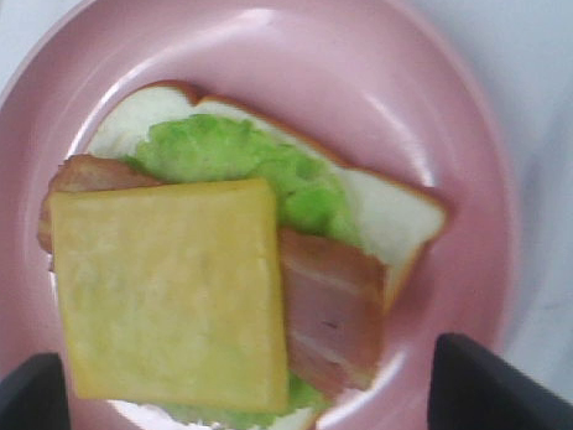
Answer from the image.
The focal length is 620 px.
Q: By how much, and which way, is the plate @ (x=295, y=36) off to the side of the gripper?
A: 1.0 in right or so.
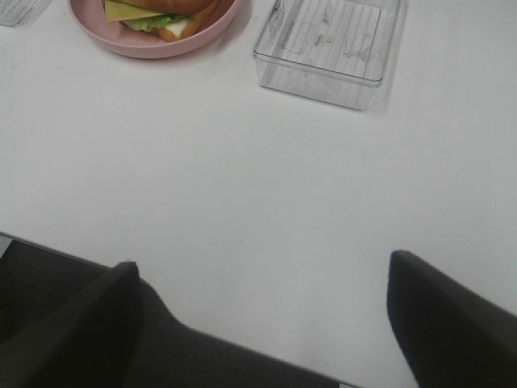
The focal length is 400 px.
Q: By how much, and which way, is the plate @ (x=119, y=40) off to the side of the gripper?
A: 5.9 in left or so.
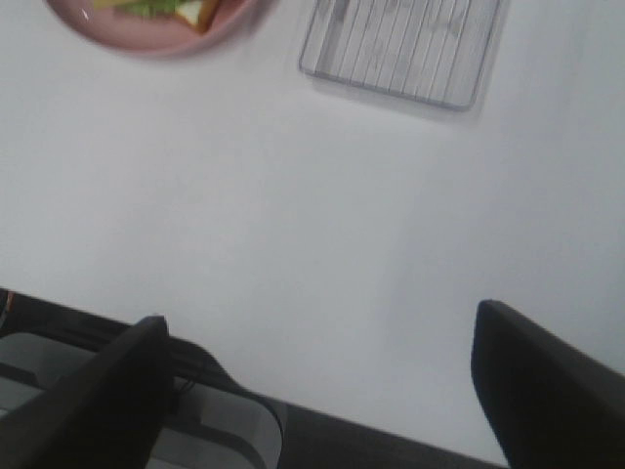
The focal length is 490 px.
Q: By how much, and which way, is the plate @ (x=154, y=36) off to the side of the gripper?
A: 4.9 in left or so.
